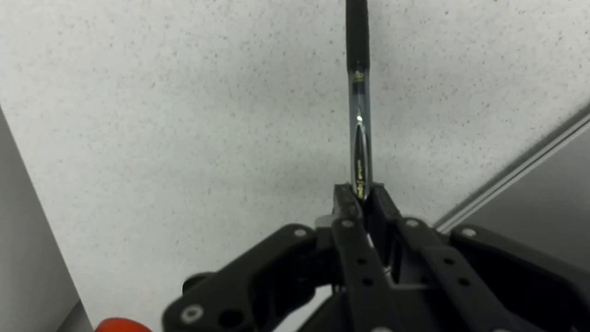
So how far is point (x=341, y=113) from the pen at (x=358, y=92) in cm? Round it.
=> 9 centimetres
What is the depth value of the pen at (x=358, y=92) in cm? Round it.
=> 17 centimetres
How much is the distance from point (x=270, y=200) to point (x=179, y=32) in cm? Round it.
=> 16 centimetres
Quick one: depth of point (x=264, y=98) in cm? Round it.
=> 26 centimetres
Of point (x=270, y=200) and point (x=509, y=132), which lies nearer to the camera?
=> point (x=509, y=132)
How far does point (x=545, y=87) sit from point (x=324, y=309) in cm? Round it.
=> 24 centimetres
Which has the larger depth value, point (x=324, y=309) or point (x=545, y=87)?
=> point (x=545, y=87)
